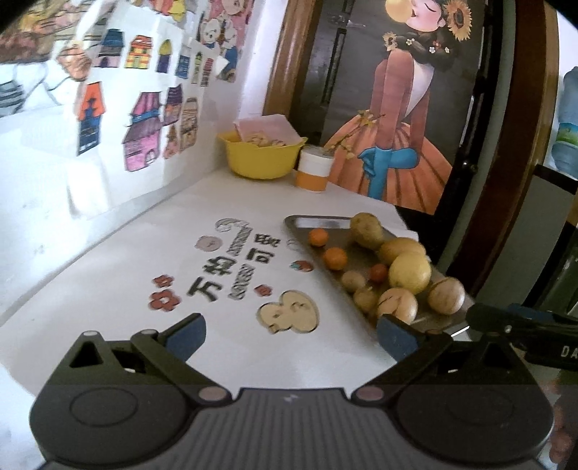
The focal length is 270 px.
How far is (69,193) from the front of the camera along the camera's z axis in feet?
0.69

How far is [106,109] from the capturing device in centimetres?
21.9

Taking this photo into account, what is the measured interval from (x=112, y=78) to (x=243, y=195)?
349mm

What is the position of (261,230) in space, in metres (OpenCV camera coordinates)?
(-0.046, -0.029, 0.408)

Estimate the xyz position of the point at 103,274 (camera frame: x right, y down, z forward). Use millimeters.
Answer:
(-201, 27, 236)

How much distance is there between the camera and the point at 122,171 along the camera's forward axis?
0.29 meters

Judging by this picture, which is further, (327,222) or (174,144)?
(327,222)

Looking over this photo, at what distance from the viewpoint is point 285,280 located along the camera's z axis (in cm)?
31.1

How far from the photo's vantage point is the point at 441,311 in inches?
11.41

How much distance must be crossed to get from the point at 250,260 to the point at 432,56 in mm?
1063

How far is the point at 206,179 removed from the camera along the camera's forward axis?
573 millimetres

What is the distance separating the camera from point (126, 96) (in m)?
0.24

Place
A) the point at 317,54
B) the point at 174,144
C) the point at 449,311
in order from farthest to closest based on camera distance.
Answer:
the point at 317,54 > the point at 174,144 > the point at 449,311

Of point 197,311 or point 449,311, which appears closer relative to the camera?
point 197,311

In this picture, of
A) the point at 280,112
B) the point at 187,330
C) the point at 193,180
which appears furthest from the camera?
the point at 280,112

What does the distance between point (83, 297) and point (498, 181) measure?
1224mm

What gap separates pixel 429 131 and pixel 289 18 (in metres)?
0.69

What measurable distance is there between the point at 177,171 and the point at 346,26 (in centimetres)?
81.7

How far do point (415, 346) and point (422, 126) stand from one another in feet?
3.50

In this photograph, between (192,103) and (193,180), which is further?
(193,180)

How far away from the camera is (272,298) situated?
278 mm

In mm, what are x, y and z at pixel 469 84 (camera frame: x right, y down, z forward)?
(758, -699, 781)

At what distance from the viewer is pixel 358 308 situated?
0.27m
